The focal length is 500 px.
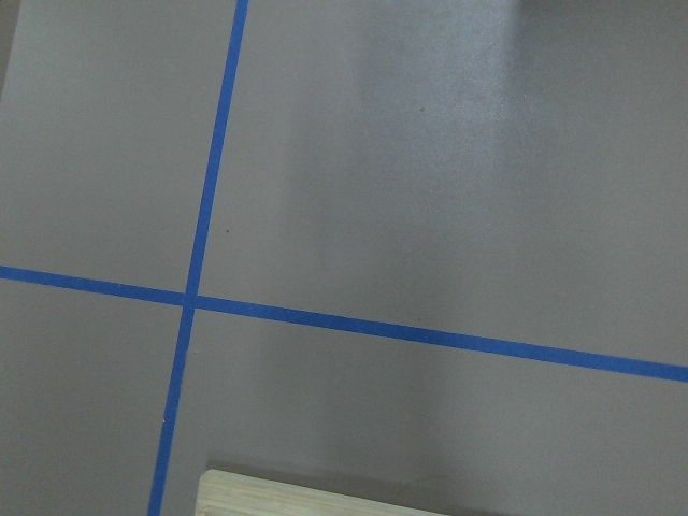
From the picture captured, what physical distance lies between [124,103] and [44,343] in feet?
0.676

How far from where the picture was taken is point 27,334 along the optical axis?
403 millimetres

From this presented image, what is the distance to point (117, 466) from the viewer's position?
381 mm

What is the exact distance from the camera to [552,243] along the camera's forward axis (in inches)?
13.80

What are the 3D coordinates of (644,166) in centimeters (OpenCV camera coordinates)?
(20.9, -6.3, 34.7)

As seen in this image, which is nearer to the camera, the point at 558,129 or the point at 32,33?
the point at 558,129

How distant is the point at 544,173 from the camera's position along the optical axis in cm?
35.6

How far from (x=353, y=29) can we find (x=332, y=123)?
0.251 ft

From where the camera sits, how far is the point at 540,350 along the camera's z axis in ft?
1.131

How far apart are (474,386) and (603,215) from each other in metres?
0.150

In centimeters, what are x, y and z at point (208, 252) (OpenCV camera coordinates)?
(-10.7, -0.3, 38.8)

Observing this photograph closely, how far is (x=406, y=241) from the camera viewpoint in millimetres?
366

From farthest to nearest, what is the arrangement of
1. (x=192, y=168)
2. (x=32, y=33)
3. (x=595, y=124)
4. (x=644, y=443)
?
(x=32, y=33) → (x=192, y=168) → (x=595, y=124) → (x=644, y=443)

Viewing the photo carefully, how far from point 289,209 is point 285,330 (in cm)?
9.2

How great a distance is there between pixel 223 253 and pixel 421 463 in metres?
0.213

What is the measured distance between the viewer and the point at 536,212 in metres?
0.354

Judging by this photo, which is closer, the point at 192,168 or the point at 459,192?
the point at 459,192

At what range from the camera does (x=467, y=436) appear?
0.346 metres

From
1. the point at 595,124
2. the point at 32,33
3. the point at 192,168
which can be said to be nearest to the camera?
the point at 595,124

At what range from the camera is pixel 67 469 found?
0.387m

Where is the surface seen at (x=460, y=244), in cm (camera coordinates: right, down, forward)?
(8.3, -0.9, 36.0)

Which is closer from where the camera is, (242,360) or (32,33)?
(242,360)

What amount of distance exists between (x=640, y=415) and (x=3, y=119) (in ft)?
1.800
